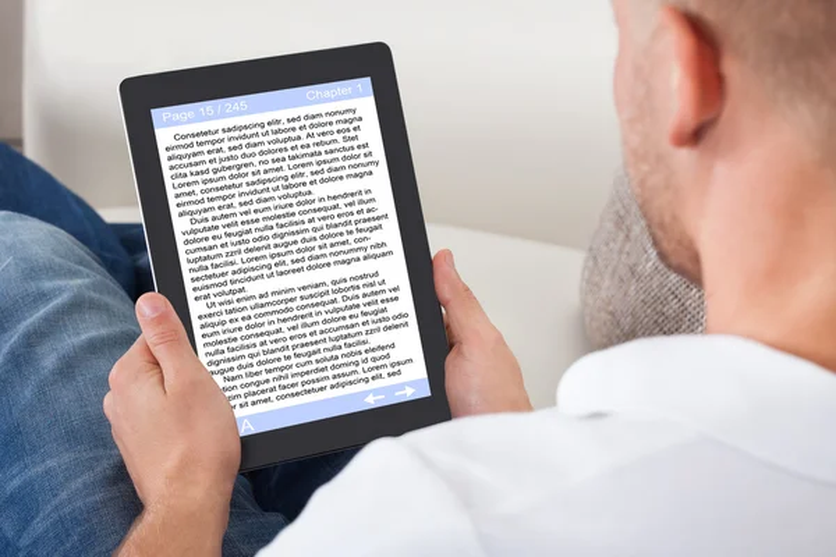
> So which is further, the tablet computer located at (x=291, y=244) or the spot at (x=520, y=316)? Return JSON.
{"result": "spot at (x=520, y=316)"}
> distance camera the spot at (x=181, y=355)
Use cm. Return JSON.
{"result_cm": 79.1}
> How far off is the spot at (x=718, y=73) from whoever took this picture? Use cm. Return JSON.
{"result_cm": 60.8}
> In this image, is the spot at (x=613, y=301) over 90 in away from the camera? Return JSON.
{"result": false}
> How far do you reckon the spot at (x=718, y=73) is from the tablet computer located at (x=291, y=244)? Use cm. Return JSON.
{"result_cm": 31.9}
